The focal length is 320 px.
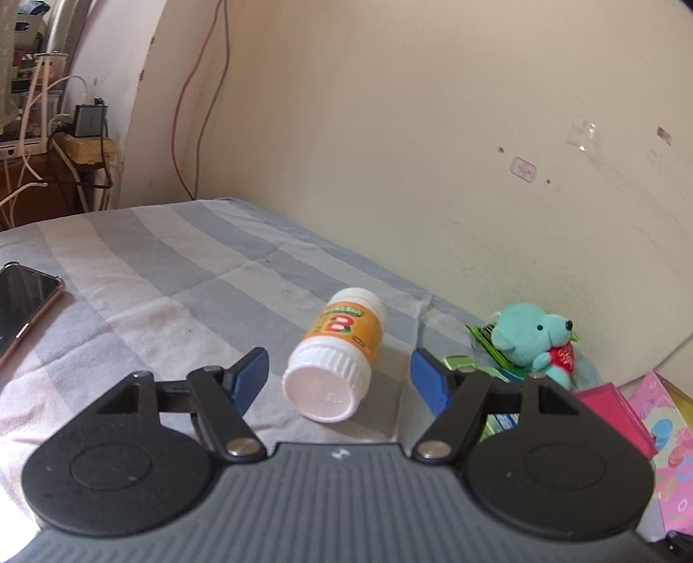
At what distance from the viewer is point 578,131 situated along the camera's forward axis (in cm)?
31.6

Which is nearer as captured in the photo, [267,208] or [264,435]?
[264,435]

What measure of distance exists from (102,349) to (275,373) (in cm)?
12.4

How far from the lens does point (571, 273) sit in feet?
1.237

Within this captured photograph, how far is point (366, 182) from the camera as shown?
0.464 m

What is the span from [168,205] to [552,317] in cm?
49.1

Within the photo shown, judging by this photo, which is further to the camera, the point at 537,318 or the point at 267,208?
the point at 267,208

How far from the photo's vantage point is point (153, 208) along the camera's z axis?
377mm

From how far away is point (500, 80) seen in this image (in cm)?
34.0

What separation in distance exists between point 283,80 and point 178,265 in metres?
0.363

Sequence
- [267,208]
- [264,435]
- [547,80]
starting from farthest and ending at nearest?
1. [267,208]
2. [547,80]
3. [264,435]

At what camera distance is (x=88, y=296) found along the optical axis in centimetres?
20.3

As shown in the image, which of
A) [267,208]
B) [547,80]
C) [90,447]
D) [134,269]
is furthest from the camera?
[267,208]

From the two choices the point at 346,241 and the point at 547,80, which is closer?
the point at 547,80

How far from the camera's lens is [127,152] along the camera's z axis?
45.7 cm

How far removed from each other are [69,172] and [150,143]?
0.555 feet

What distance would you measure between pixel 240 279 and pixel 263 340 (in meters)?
0.090

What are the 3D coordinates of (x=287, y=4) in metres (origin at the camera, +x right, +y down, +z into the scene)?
(-0.089, -0.480, 0.407)

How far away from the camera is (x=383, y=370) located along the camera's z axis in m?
0.258

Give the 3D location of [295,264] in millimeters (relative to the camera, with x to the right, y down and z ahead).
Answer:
(-51, -17, 383)

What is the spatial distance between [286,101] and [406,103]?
199 millimetres

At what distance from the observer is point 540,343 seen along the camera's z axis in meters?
0.264

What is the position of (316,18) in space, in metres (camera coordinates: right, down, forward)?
(-0.036, -0.426, 0.402)
